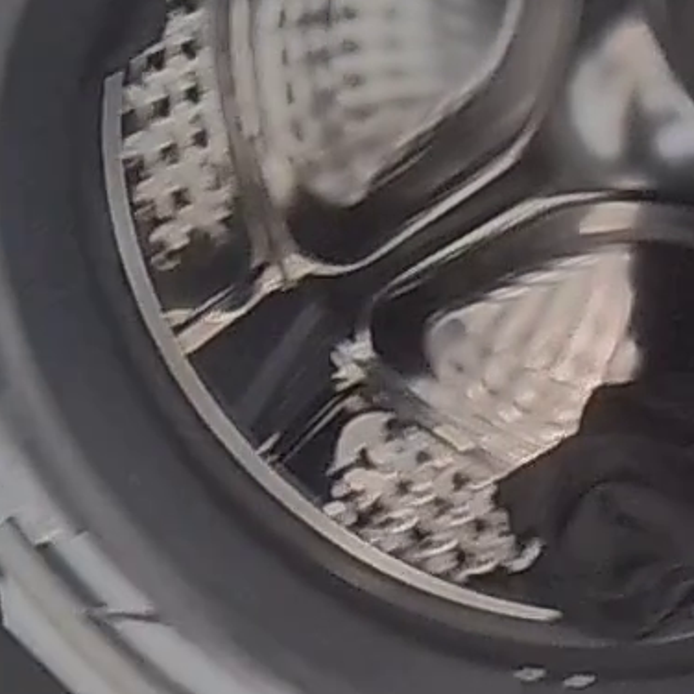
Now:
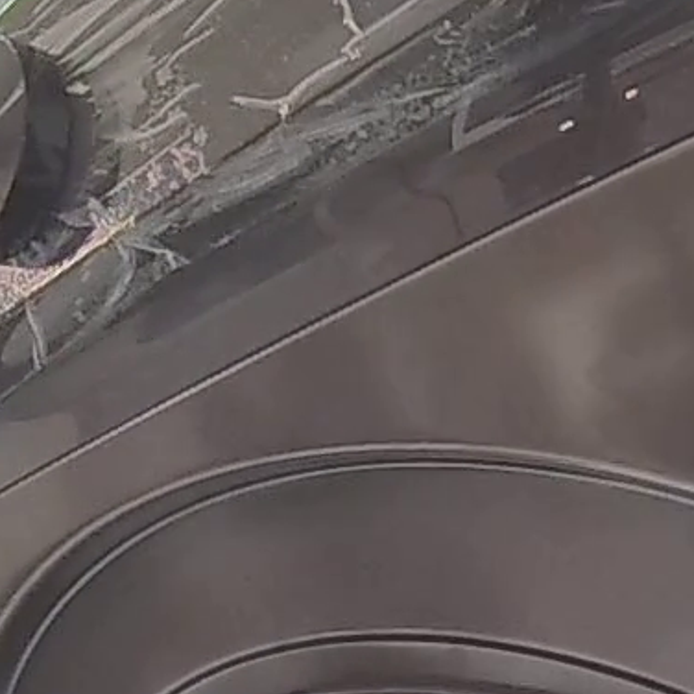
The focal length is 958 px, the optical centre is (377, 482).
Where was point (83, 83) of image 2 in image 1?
out of view
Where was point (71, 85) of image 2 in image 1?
out of view
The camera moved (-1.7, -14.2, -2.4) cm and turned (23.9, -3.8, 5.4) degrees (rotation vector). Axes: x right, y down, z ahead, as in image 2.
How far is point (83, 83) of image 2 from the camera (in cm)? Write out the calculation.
Match in image 1: out of view, so can't triangulate
Depth by eye: about 22.3 cm
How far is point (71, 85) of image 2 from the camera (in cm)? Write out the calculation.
Match in image 1: out of view, so can't triangulate
Depth by eye: about 22.5 cm
